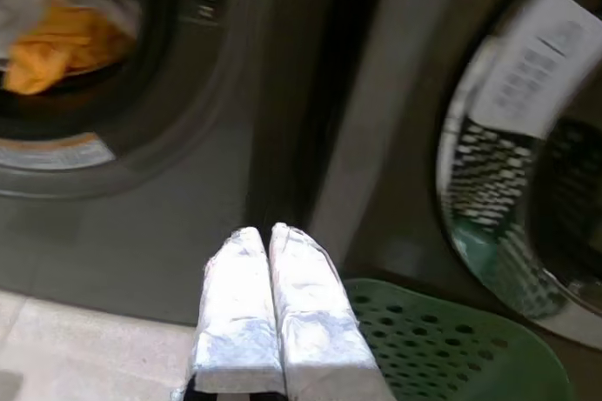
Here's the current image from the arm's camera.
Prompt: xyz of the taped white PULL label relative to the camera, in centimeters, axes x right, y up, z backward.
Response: 20.2, 13.5, -34.0

